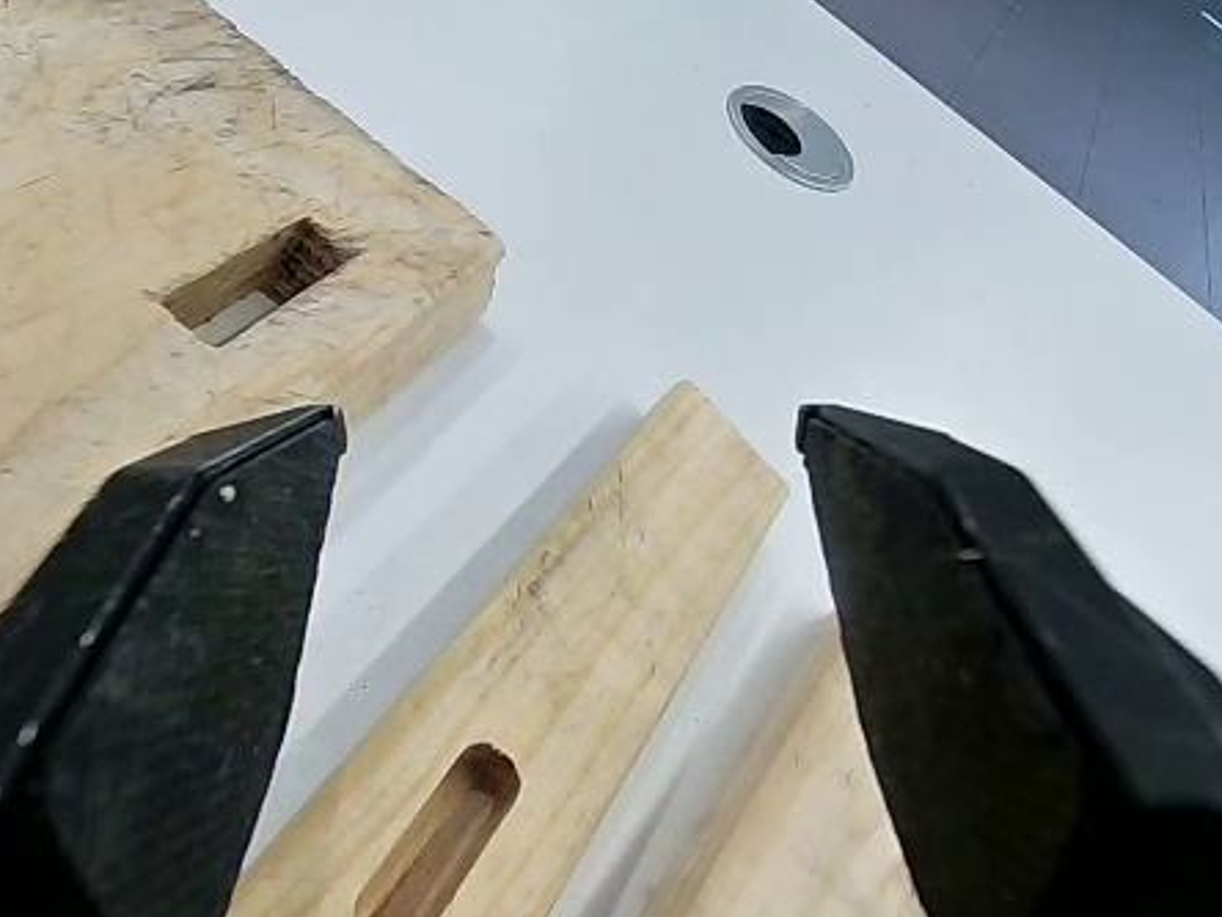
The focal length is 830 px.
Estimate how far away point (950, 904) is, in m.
0.068
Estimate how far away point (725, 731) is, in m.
0.169
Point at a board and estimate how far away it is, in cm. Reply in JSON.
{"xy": [419, 871], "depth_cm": 11.6}
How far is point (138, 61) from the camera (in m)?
0.171
